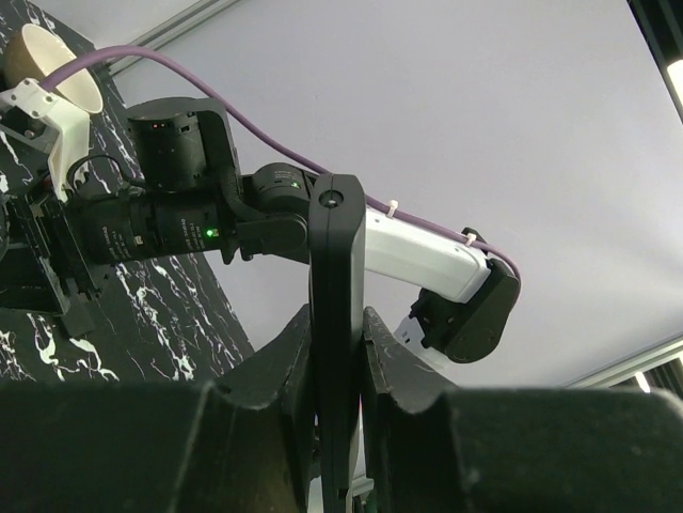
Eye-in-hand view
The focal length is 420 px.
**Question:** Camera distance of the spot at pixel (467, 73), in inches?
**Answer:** 31.8 inches

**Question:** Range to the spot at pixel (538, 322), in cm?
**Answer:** 85.3 centimeters

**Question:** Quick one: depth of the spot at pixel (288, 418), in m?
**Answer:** 0.072 meters

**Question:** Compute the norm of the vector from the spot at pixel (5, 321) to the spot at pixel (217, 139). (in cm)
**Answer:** 25.0 centimeters

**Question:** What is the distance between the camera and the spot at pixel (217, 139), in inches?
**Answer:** 11.9 inches

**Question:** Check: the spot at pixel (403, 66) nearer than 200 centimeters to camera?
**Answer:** Yes

